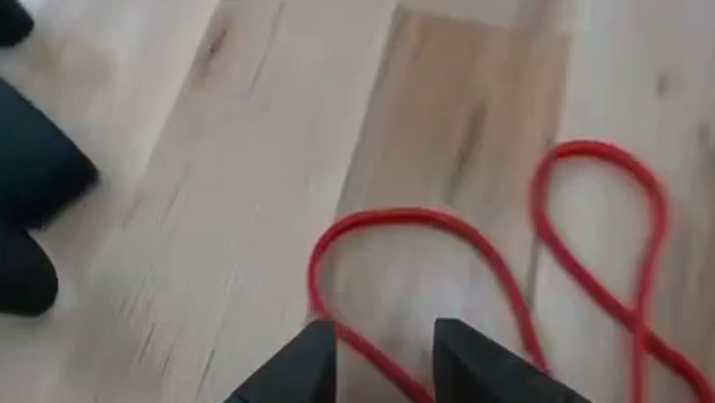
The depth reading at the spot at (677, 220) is 12.8cm.
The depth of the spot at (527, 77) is 14.3cm.
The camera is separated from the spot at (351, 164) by 13.2cm.
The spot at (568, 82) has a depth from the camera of 14.2cm.
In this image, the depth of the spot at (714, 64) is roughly 14.6cm.
